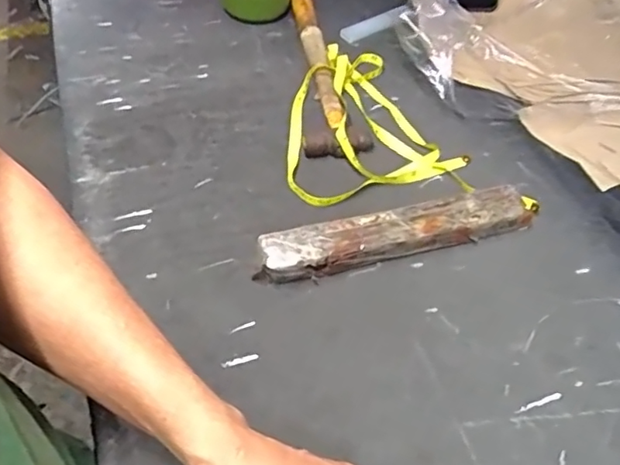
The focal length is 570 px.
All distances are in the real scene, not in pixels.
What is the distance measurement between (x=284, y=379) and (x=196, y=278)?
129 millimetres

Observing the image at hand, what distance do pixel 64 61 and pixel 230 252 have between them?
377 millimetres

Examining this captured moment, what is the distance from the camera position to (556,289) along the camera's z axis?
0.536 m

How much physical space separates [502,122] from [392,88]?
5.40 inches

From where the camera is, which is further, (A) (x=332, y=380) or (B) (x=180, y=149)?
(B) (x=180, y=149)

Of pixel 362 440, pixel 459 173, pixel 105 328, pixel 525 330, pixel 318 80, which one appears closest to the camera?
pixel 105 328

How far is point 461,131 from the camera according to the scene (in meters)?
0.651

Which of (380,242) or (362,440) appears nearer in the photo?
(362,440)

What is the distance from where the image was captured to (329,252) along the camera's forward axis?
51.5 centimetres

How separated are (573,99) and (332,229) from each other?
404 millimetres

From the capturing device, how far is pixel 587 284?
538 mm

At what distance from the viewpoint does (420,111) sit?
26.45 inches

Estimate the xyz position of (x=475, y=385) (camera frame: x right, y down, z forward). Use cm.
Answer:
(13.6, 12.6, 47.2)

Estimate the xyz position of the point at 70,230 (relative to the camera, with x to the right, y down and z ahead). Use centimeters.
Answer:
(-14.7, -0.1, 35.3)

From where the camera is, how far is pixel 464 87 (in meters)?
0.701

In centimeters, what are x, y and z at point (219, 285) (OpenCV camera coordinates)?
(-8.2, 4.8, 52.1)

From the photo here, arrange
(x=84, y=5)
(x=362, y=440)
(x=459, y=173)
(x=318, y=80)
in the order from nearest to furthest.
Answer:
(x=362, y=440), (x=459, y=173), (x=318, y=80), (x=84, y=5)

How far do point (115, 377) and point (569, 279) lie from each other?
0.414 m

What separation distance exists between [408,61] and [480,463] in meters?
0.460

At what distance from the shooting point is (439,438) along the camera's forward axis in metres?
0.444

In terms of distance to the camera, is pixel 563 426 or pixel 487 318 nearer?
pixel 563 426

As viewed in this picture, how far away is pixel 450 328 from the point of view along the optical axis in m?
0.502

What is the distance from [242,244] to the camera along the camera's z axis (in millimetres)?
544
